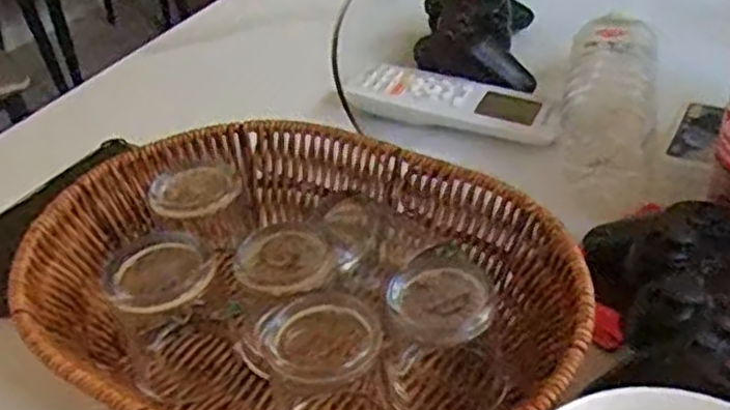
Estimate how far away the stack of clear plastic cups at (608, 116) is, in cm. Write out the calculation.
Edges: (607, 14), (607, 220)
True span ≈ 13.7 cm
Span in the image = 220 - 14 = 206 px
Focal length ≈ 770 px
Depth = focal length × true span / span in the image = 770 × 13.7 / 206 = 51.2 cm
